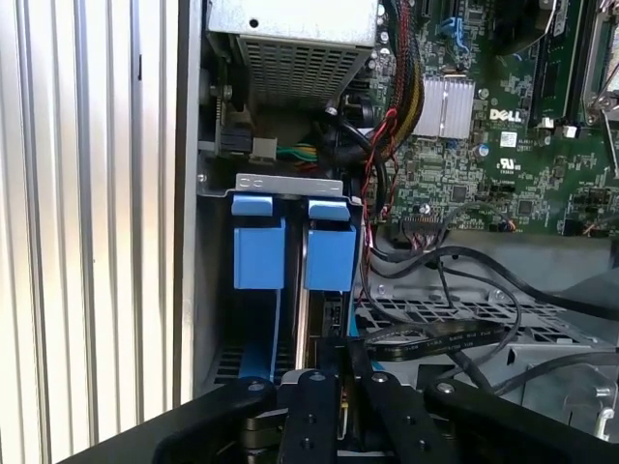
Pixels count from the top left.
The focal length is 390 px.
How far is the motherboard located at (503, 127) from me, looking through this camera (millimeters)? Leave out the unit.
300
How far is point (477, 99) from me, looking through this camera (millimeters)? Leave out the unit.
294
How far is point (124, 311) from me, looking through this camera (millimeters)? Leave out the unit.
313
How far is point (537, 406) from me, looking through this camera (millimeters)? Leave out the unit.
236
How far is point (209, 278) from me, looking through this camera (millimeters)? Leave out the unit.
183
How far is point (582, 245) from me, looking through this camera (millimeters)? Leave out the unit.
334
